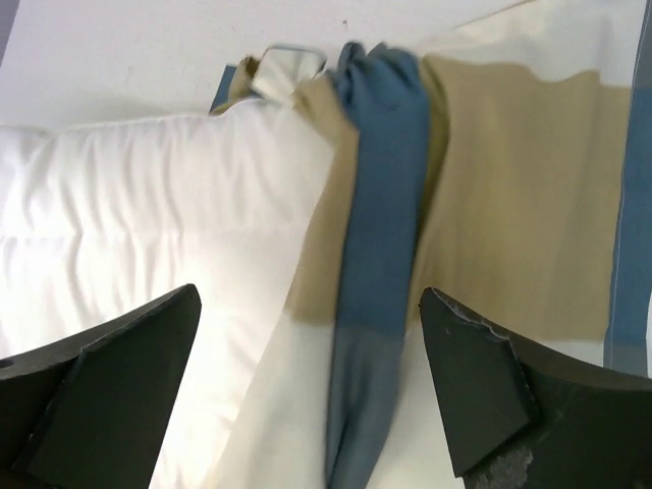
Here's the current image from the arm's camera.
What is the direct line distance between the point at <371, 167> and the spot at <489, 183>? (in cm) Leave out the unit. 7.4
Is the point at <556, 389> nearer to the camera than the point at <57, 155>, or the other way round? point at <556, 389>
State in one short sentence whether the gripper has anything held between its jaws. The jaws are open and nothing is gripped between them.
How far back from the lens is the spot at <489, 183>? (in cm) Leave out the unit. 24.2
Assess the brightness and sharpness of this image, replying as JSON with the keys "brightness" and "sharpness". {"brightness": "bright", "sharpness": "slightly soft"}
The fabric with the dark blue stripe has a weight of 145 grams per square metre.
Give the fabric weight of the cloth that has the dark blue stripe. 145 grams per square metre
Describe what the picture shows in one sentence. Two dark gripper jaws are open above rumpled fabric with white, tan and dark blue sections, next to a puckered white cloth item.
